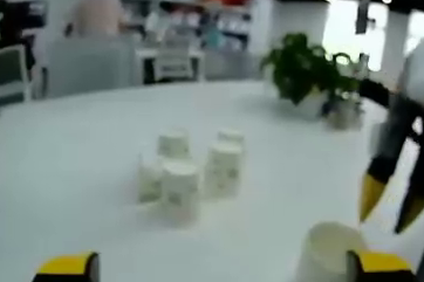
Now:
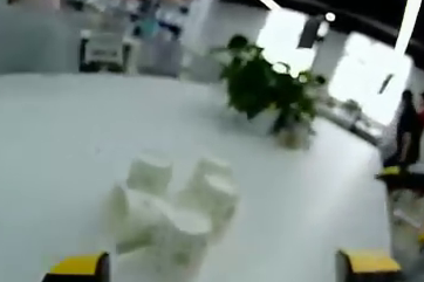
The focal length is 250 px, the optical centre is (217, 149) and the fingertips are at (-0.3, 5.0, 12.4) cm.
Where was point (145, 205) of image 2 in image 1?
[155, 163]
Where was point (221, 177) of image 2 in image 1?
[230, 142]
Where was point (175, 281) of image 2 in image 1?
[175, 226]
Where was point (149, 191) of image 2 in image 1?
[163, 157]
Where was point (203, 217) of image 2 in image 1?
[193, 165]
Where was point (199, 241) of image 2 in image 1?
[187, 185]
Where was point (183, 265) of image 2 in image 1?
[177, 207]
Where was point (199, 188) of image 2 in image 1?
[208, 152]
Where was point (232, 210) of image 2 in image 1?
[237, 167]
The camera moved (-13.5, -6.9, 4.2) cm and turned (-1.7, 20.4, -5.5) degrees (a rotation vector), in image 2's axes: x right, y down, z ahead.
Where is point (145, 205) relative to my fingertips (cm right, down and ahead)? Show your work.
Same point in image 1: (155, 163)
Lens distortion: small
Corrected for the turn = (155, 163) rotated by (1.7, -20.4, 5.5) degrees = (46, 145)
Disparity in x = 46 - 145 = -99 px
Pixels from centre = 46 - 217 = -171 px
Depth = (focal length * move right - pixels from centre * move ahead) / disparity = (250 * (-13.5) - (-171) * 4.2) / (-99) = (-3375 - (-718.2)) / (-99) = -2656.8 / (-99) = 26.8 cm
Right of the camera: about -8.2 cm
Down from the camera: about 6.3 cm
From the fingertips = (right, down, depth) - fingertips = (-8.2, 6.3, 26.8) - (-0.3, 5.0, 12.4) = (-7.9, 1.3, 14.4) cm
Would closing now pinch that exact spot? no
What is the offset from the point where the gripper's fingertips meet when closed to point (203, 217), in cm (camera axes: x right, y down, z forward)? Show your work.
Same point in image 1: (193, 165)
Lens distortion: small
Corrected for the turn = (193, 165) rotated by (1.7, -20.4, 5.5) degrees = (95, 152)
Disparity in x = 95 - 203 = -108 px
Pixels from centre = 95 - 217 = -122 px
Depth = (focal length * move right - pixels from centre * move ahead) / disparity = (250 * (-13.5) - (-122) * 4.2) / (-108) = (-3375 - (-512.4)) / (-108) = -2862.6 / (-108) = 26.5 cm
Right of the camera: about -1.6 cm
Down from the camera: about 7.4 cm
From the fingertips = (right, down, depth) - fingertips = (-1.6, 7.4, 26.5) - (-0.3, 5.0, 12.4) = (-1.3, 2.4, 14.1) cm
Would closing now pinch that exact spot? no
